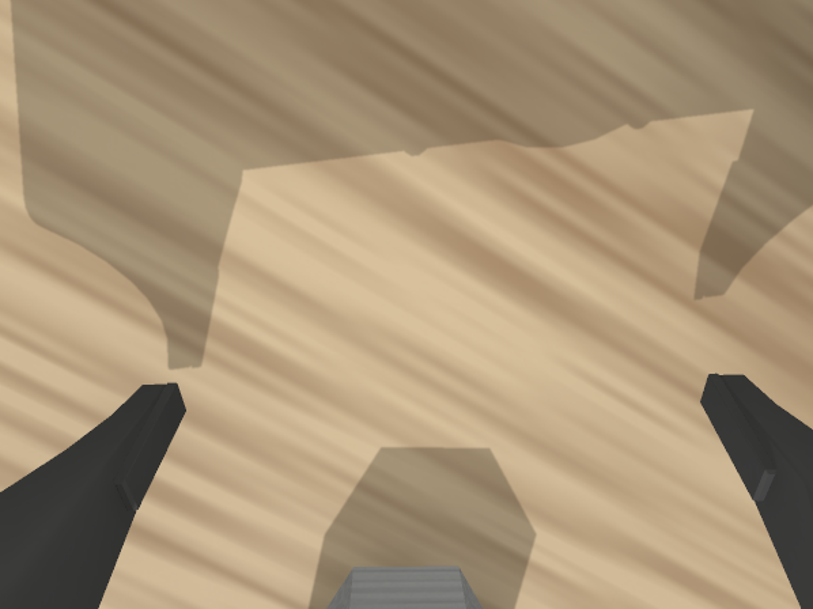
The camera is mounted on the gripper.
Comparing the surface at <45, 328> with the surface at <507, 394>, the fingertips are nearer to the surface at <507, 394>.
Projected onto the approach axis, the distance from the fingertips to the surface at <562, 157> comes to 0.9 inches.
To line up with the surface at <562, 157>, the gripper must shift right.
